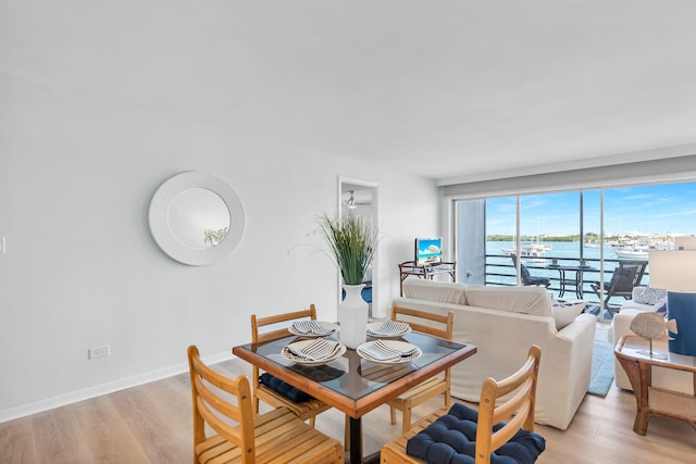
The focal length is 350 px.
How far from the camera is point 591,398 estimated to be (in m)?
2.72

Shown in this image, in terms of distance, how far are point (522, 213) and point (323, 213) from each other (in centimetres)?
372

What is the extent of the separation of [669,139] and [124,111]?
5.77 meters

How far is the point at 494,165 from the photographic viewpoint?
5531mm

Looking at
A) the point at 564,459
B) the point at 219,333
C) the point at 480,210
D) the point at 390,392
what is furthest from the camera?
the point at 480,210

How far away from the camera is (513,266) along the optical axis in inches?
245

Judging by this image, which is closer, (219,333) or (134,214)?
(134,214)

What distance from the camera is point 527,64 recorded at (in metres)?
2.27

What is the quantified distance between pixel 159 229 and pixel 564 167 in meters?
5.48

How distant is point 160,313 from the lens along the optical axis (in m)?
3.15

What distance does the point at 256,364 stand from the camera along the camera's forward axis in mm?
1650

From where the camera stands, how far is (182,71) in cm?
235

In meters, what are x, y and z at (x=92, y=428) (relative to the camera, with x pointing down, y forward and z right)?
(1.31, 2.32, -1.69)

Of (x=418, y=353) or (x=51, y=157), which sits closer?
(x=418, y=353)

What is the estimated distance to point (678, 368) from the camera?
6.80 ft

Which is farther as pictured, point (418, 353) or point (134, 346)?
point (134, 346)

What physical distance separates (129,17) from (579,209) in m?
6.05

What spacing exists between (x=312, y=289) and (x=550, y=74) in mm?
3295

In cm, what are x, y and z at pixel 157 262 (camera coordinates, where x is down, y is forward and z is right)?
(27, 313, -171)

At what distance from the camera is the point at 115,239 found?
9.52ft

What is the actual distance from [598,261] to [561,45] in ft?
14.6

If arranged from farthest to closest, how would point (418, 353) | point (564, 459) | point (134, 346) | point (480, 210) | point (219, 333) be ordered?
point (480, 210), point (219, 333), point (134, 346), point (564, 459), point (418, 353)

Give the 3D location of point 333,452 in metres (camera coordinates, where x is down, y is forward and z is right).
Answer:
(0.86, 1.37, -0.06)
